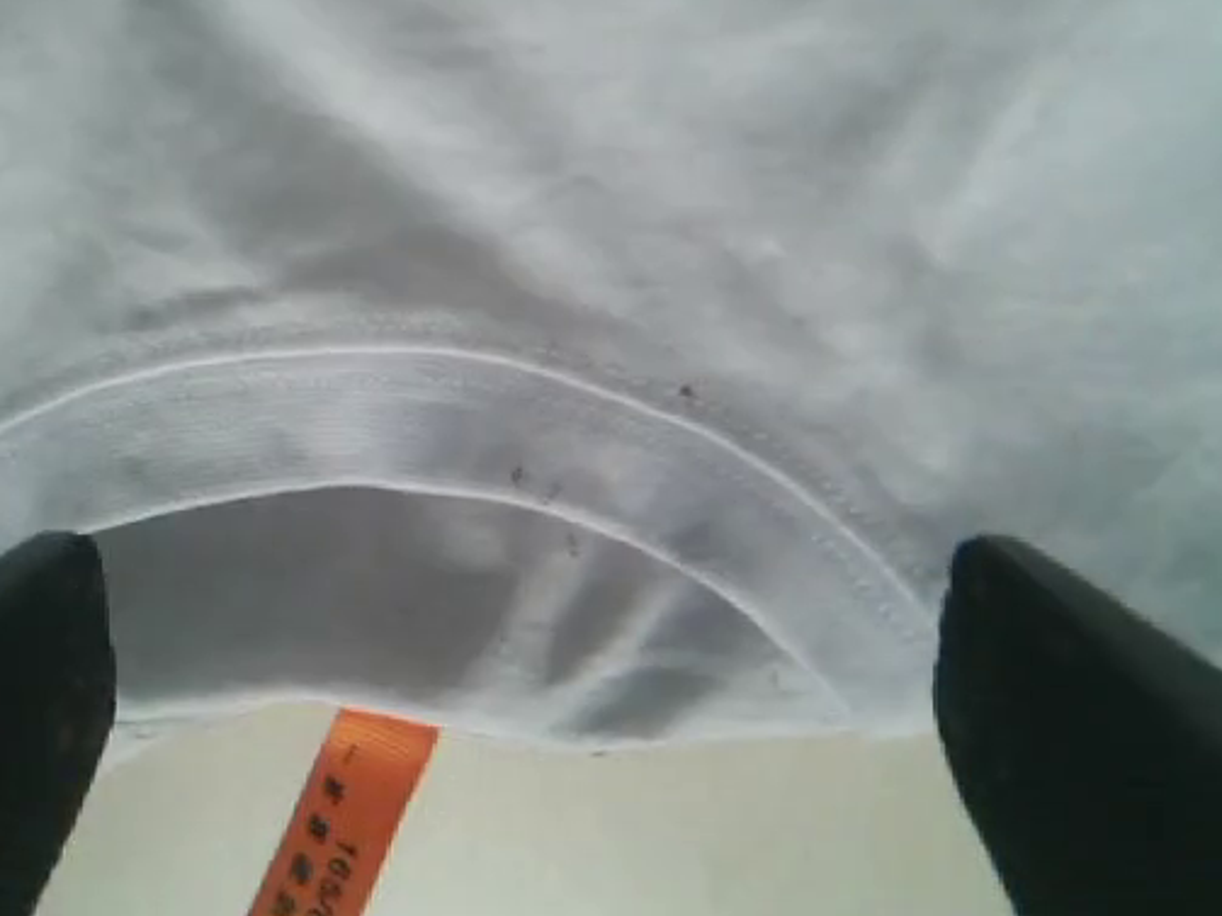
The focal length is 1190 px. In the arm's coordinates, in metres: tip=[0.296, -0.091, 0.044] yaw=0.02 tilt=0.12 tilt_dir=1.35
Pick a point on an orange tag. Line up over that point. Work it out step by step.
Orange tag: at (370, 761)
Going straight down, the gripper lands at: (501, 417)
Error right in the picture: about -0.018 m
Error up in the picture: about -0.048 m
Picture right, in the arm's axes = (cos(yaw), sin(yaw)) = (cos(0.02), sin(0.02)) = (1.000, 0.020)
Picture up, in the arm's axes = (-sin(yaw), cos(yaw)) = (-0.020, 1.000)
Move = error right * picture right + error up * picture up = -0.018 * (1.000, 0.020) + (-0.048) * (-0.020, 1.000) = (-0.017, -0.048) m
Goal = tip + move = (0.296, -0.091) + (-0.017, -0.048) = (0.279, -0.139) m
Length of the move = sqrt((-0.017)^2 + (-0.048)^2) = 0.051 m
Lined up before moving (within 0.02 m)? 0.051 >= 0.02, so no
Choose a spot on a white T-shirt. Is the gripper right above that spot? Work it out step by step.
White T-shirt: at (528, 232)
Going straight down, the gripper lands at: (501, 417)
Error right in the picture: about 0.003 m
Error up in the picture: about 0.027 m
Picture right, in the arm's axes = (cos(yaw), sin(yaw)) = (cos(0.02), sin(0.02)) = (1.000, 0.020)
Picture up, in the arm's axes = (-sin(yaw), cos(yaw)) = (-0.020, 1.000)
Move = error right * picture right + error up * picture up = 0.003 * (1.000, 0.020) + 0.027 * (-0.020, 1.000) = (0.002, 0.027) m
Goal = tip + move = (0.296, -0.091) + (0.002, 0.027) = (0.298, -0.064) m
Length of the move = sqrt(0.002^2 + 0.027^2) = 0.027 m
Lined up (within 0.02 m)? 0.027 >= 0.02, so no
